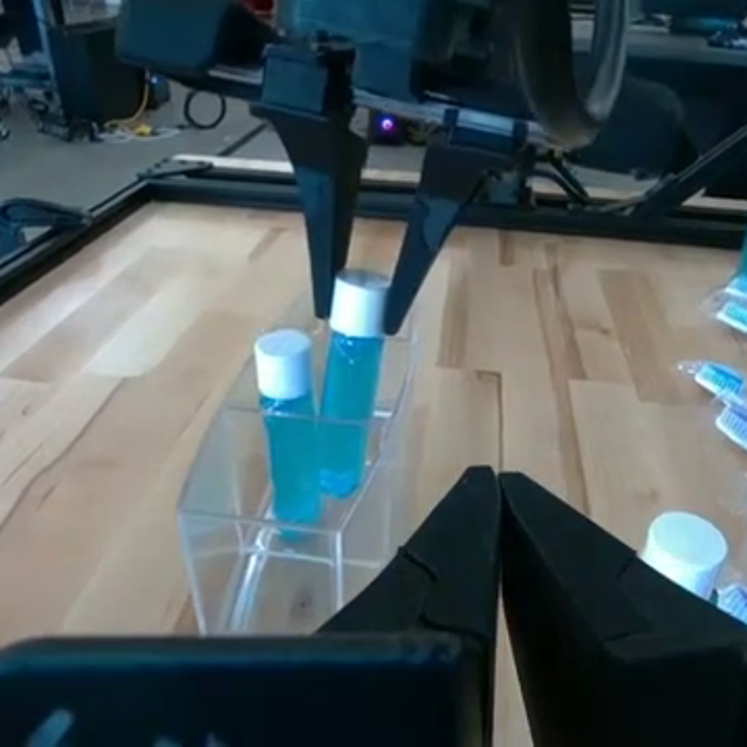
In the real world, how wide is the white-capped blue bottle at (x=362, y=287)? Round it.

Just about 2cm.

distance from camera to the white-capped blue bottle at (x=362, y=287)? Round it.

25cm, roughly.

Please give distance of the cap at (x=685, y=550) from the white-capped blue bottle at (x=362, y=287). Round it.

Best guess: 14cm.

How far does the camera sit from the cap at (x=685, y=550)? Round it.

The camera is 20cm from the cap at (x=685, y=550).

